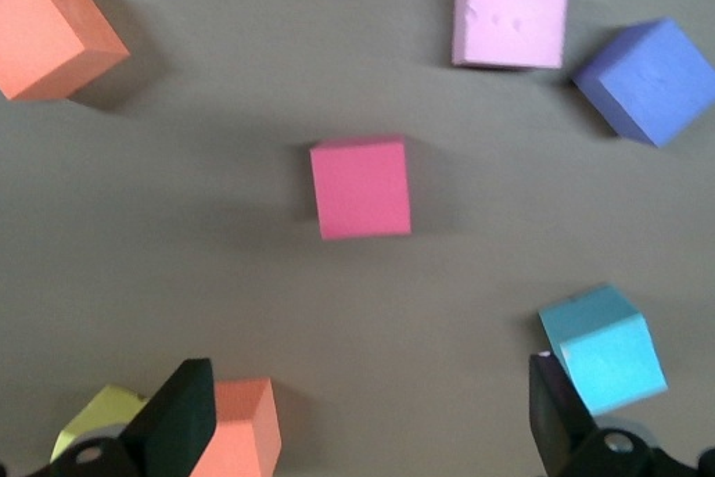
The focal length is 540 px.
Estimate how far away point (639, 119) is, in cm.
34.3
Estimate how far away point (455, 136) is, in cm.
40.1
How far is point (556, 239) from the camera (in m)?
0.413
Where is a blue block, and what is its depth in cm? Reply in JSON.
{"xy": [599, 348], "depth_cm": 36.5}
